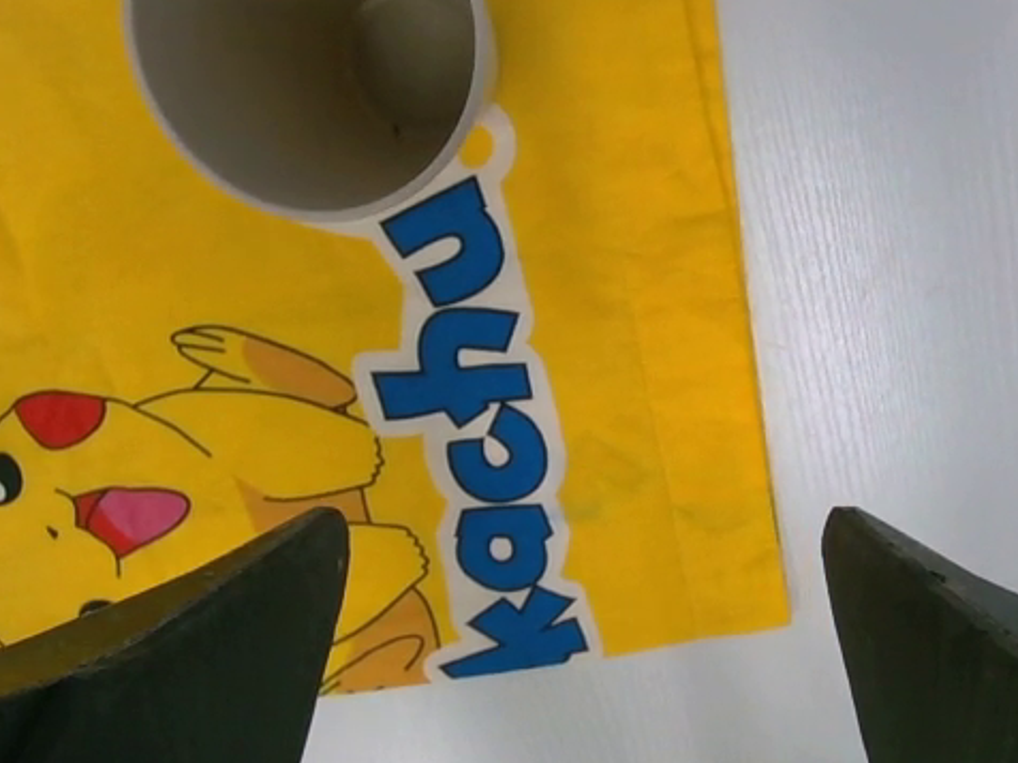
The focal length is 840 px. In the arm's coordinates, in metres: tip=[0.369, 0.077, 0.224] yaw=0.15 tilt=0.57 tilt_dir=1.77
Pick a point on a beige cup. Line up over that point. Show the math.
Beige cup: at (311, 33)
Spot straight below the gripper: (603, 303)
Error right in the picture: about -0.100 m
Error up in the picture: about 0.099 m
Picture right, in the arm's axes = (cos(yaw), sin(yaw)) = (cos(0.15), sin(0.15)) = (0.989, 0.149)
Picture up, in the arm's axes = (-sin(yaw), cos(yaw)) = (-0.149, 0.989)
Move = error right * picture right + error up * picture up = -0.100 * (0.989, 0.149) + 0.099 * (-0.149, 0.989) = (-0.114, 0.083) m
Target = tip + move = (0.369, 0.077) + (-0.114, 0.083) = (0.255, 0.160) m
Distance to move = sqrt((-0.114)^2 + 0.083^2) = 0.141 m
Lined up already (within 0.02 m)? 0.141 >= 0.02, so no
